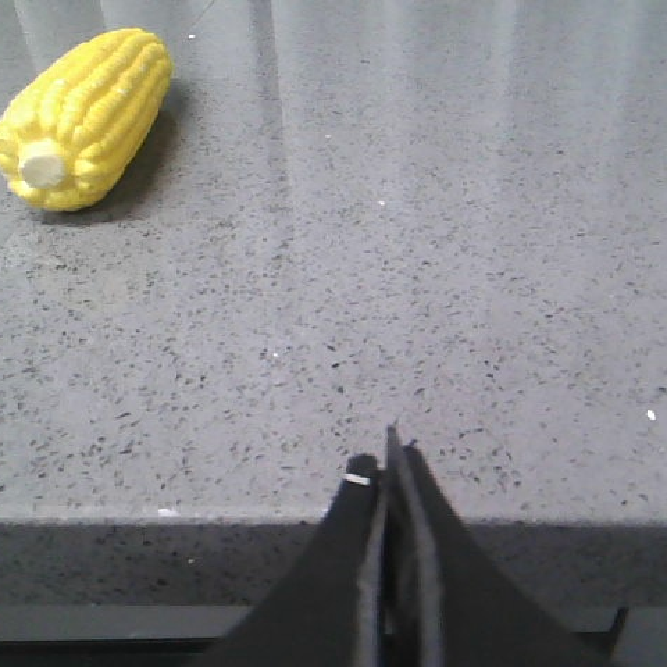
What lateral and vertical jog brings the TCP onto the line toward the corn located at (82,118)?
11.8 centimetres left and 4.9 centimetres up

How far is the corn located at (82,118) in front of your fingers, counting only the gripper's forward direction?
17.8 centimetres

